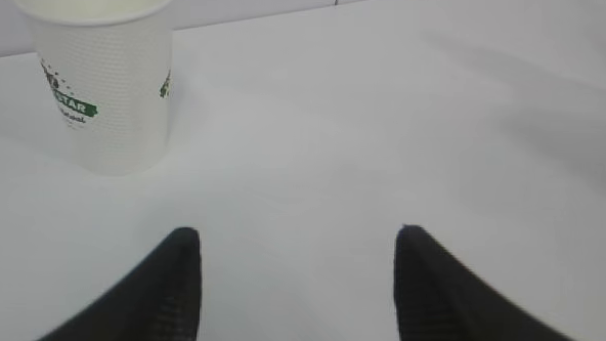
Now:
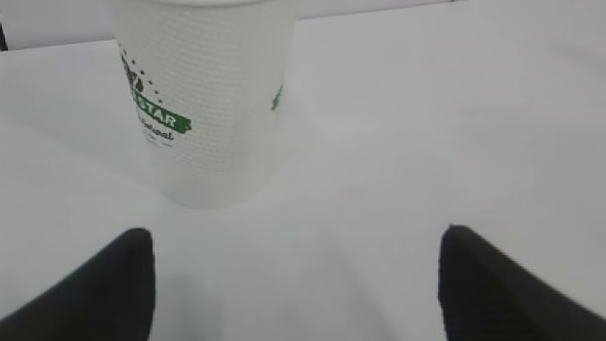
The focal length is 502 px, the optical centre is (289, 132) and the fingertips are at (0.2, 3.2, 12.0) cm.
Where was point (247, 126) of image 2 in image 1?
[141, 108]
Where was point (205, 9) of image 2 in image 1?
[96, 28]
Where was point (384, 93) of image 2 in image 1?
[268, 81]
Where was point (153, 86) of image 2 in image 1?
[65, 83]
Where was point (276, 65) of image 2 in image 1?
[159, 62]
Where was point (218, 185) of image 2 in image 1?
[125, 156]
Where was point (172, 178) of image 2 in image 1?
[88, 153]
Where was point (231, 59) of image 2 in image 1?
[121, 61]
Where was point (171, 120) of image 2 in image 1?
[82, 107]
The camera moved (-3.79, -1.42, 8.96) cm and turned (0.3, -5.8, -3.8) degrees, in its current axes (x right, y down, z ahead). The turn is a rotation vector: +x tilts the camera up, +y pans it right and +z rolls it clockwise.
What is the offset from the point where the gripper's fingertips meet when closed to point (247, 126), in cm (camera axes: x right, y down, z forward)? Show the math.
Same point in image 1: (141, 108)
Lens distortion: small
With the camera's turn undone = (141, 108) rotated by (-0.3, 5.8, 3.8) degrees = (197, 103)
Shift in x = 197 - 247 = -50 px
Pixels from centre = 197 - 289 = -92 px
Depth = (focal length · move right - pixels from centre · move ahead) / shift = (502 · (-3.79) - (-92) · 8.96) / (-50) = (-1902.58 - (-824.32)) / (-50) = -1078.26 / (-50) = 21.6 cm
Right of the camera = (x - centre x) · depth / focal length = (247 - 289) · 21.6 / 502 = -1.8 cm
Down from the camera = (y - centre y) · depth / focal length = (126 - 132) · 21.6 / 502 = -0.3 cm
Offset = (right, down, depth) - fingertips = (-1.8, -0.3, 21.6) - (0.2, 3.2, 12.0) = (-2.0, -3.5, 9.6) cm
Between the fingers? no
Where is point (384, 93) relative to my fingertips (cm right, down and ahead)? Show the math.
Same point in image 1: (268, 81)
Lens distortion: small
With the camera's turn undone = (268, 81) rotated by (-0.3, 5.8, 3.8) degrees = (322, 84)
Shift in x = 322 - 384 = -62 px
Pixels from centre = 322 - 289 = 33 px
Depth = (focal length · move right - pixels from centre · move ahead) / shift = (502 · (-3.79) - 33 · 8.96) / (-62) = (-1902.58 - 295.68) / (-62) = -2198.26 / (-62) = 35.5 cm
Right of the camera = (x - centre x) · depth / focal length = (384 - 289) · 35.5 / 502 = 6.7 cm
Down from the camera = (y - centre y) · depth / focal length = (93 - 132) · 35.5 / 502 = -2.8 cm
Offset = (right, down, depth) - fingertips = (6.7, -2.8, 35.5) - (0.2, 3.2, 12.0) = (6.5, -6.0, 23.5) cm
Between the fingers? no
